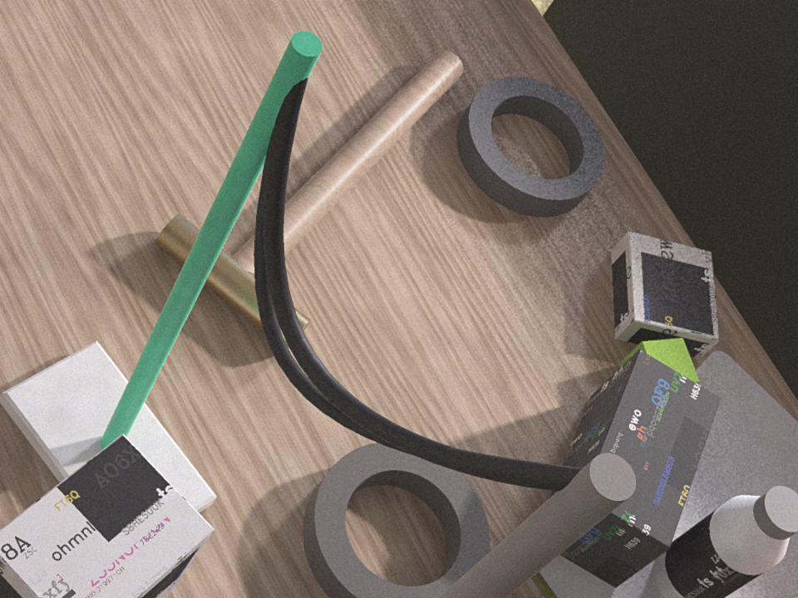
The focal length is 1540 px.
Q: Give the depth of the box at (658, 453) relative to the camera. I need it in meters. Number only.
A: 0.981
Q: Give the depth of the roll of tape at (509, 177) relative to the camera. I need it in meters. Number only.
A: 1.119
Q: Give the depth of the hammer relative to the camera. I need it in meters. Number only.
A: 1.050
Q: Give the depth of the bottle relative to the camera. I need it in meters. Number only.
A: 0.950
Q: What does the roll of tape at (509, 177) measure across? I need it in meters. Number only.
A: 0.109
